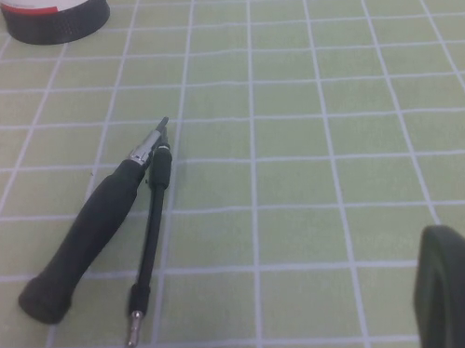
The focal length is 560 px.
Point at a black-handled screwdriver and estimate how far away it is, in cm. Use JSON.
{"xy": [45, 298], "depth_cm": 26.1}
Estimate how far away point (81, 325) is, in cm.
26.9
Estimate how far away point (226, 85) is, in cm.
40.6
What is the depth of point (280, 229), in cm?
30.7
